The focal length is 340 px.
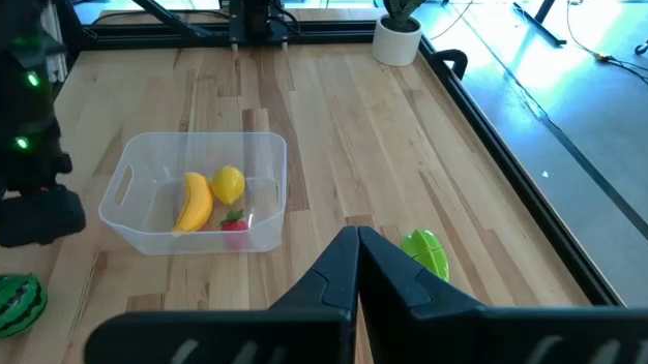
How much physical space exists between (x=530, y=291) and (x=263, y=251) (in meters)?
0.337

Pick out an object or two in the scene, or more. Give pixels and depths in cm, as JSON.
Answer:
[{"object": "lemon", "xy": [230, 184], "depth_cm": 44.2}, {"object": "banana", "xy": [195, 204], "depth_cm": 42.5}]

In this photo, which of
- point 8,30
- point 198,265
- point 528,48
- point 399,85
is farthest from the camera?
point 528,48

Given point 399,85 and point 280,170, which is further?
point 399,85

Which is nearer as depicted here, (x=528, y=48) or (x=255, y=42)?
(x=255, y=42)

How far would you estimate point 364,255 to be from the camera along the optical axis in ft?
0.282

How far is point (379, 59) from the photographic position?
2.396 feet

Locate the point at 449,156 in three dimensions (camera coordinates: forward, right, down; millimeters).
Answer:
(557, 209, -42)

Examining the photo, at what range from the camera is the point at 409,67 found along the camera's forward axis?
72.5 cm

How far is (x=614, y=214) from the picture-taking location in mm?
1684

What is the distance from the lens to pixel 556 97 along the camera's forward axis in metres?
2.297

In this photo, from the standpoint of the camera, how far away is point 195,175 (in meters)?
0.453

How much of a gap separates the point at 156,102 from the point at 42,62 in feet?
1.183

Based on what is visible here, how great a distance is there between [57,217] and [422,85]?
63.0 cm

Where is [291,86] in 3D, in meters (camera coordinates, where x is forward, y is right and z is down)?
(0.646, -0.062, -0.183)

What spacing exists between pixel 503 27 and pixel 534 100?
1040 mm

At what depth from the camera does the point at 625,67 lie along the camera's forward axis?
260.9 cm

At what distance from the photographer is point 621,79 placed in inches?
99.02
